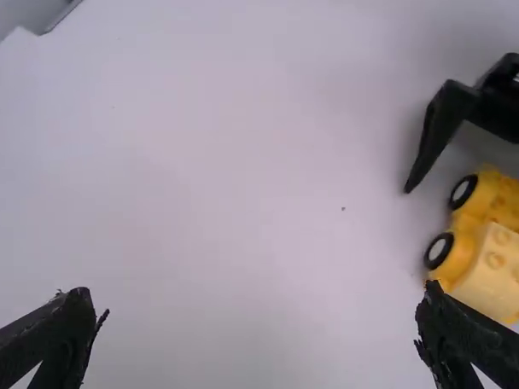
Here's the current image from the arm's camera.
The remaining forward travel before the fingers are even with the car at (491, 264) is 0.082 meters.
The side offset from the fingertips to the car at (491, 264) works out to 0.137 meters right.
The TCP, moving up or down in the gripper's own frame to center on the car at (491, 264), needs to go 0.051 meters down.
